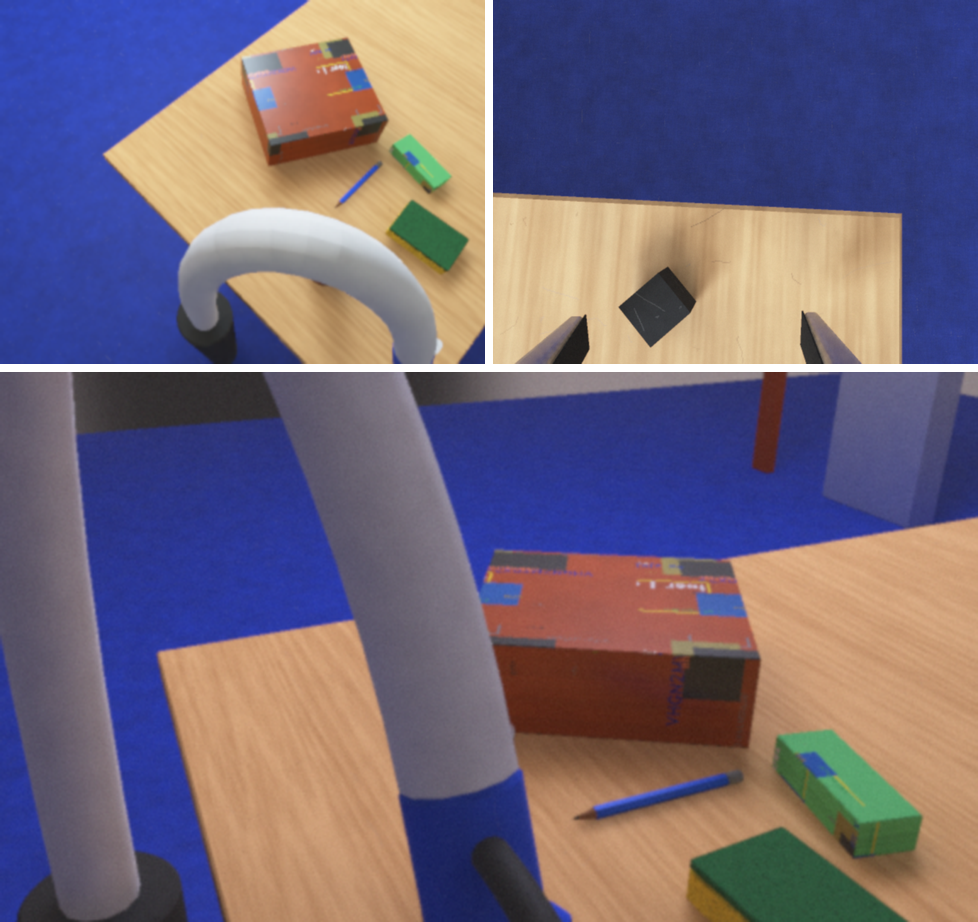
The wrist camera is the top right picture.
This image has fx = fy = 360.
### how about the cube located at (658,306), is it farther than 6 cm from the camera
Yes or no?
Yes

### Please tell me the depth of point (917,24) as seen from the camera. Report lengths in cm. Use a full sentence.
The camera is separated from point (917,24) by 83.6 cm.

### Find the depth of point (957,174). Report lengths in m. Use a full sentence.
Point (957,174) is at a depth of 0.797 m.

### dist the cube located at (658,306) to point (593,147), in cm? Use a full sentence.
The Euclidean distance from the cube located at (658,306) to point (593,147) measures 75.2 cm.

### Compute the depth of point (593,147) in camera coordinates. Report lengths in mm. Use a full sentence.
The depth of point (593,147) is 809 mm.

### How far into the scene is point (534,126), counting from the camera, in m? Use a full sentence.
Relative to the camera, point (534,126) sits at a depth of 0.815 m.

